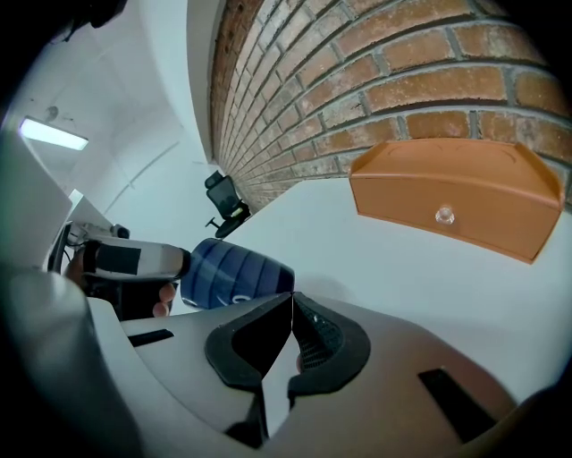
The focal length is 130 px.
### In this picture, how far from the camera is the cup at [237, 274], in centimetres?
~9.5 cm

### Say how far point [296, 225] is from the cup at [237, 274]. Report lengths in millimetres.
~189 mm

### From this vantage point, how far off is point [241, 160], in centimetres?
~95.1 cm

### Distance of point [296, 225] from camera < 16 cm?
no

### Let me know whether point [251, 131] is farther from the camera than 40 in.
no

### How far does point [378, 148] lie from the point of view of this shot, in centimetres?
~18.4 cm

